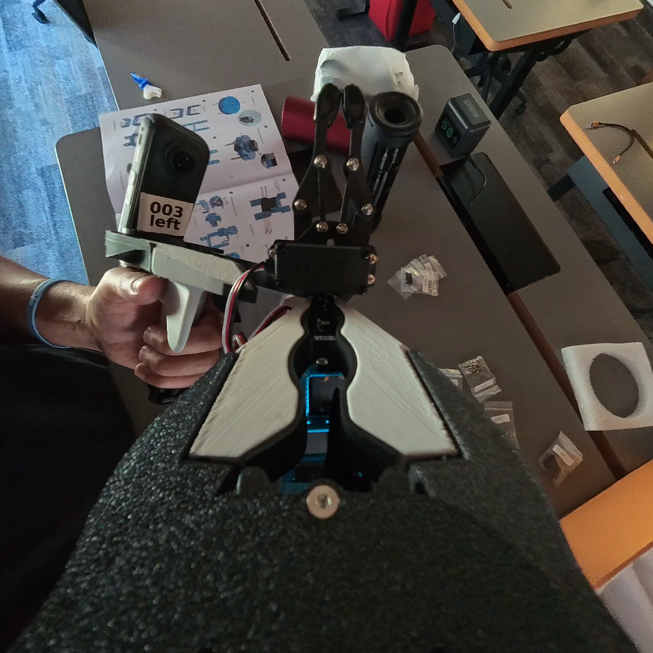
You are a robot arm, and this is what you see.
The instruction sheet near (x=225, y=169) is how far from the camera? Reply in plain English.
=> The range from the camera to the instruction sheet near (x=225, y=169) is 449 millimeters.
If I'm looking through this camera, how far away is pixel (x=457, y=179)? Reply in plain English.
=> The image puts pixel (x=457, y=179) at a depth of 485 millimeters.
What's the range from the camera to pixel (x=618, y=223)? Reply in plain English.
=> The camera depth at pixel (x=618, y=223) is 920 millimeters.
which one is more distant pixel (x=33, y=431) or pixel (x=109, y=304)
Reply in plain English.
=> Of pixel (x=33, y=431) and pixel (x=109, y=304), the one farther from the camera is pixel (x=33, y=431).
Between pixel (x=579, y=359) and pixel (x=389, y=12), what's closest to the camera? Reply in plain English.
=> The nearer to the camera, of pixel (x=579, y=359) and pixel (x=389, y=12), is pixel (x=579, y=359).
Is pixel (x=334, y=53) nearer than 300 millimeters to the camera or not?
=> No.
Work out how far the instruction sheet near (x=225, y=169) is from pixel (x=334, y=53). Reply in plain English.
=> The Euclidean distance from the instruction sheet near (x=225, y=169) to pixel (x=334, y=53) measures 264 millimeters.
